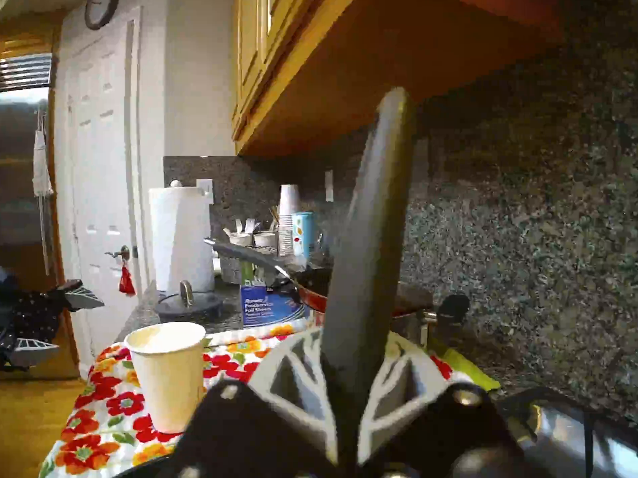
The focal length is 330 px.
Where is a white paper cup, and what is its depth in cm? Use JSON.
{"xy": [158, 367], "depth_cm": 31.6}
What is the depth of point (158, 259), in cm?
83.2
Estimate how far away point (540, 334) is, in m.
0.441
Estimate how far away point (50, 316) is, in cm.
38.1
